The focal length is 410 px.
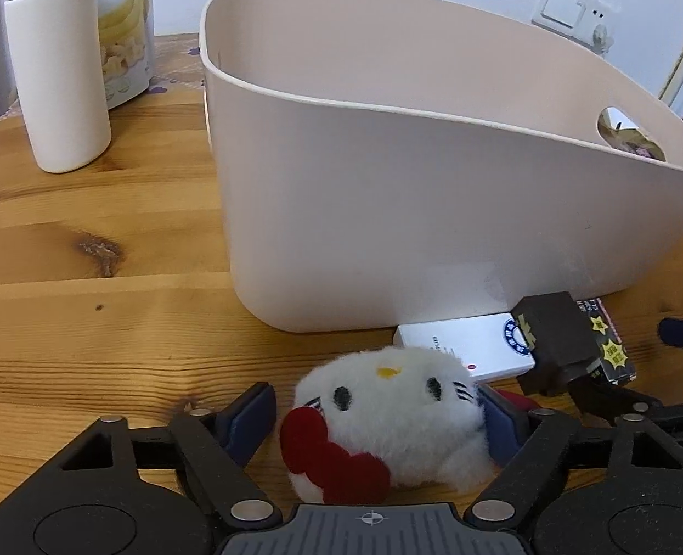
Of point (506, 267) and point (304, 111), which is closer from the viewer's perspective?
point (304, 111)

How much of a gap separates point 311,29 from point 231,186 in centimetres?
18.3

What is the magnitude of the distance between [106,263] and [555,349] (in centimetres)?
23.1

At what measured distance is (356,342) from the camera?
187 millimetres

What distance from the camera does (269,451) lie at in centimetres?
14.9

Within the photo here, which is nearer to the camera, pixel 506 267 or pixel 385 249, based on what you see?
pixel 385 249

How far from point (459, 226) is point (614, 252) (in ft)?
0.341

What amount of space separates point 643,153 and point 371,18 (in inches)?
9.34

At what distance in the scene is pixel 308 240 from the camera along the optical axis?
12.7 centimetres

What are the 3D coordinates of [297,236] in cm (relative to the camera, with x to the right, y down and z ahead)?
(-1.4, -1.3, 12.6)

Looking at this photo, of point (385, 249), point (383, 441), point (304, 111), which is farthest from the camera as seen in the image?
point (385, 249)

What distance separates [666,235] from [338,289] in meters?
0.181

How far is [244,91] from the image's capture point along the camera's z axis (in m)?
0.090

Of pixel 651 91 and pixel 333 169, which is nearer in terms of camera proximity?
pixel 333 169

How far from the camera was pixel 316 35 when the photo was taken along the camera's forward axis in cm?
24.4

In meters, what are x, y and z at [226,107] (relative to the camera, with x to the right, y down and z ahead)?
(-0.031, -0.044, 0.098)

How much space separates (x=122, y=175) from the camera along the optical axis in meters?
0.244

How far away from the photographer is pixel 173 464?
89 mm

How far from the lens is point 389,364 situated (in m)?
0.127

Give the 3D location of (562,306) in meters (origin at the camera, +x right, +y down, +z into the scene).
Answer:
(0.109, 0.014, 0.182)

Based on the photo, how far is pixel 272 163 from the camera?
10.5cm

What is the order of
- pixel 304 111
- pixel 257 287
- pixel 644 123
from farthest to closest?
pixel 644 123 > pixel 257 287 > pixel 304 111

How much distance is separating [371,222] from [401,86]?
213 mm
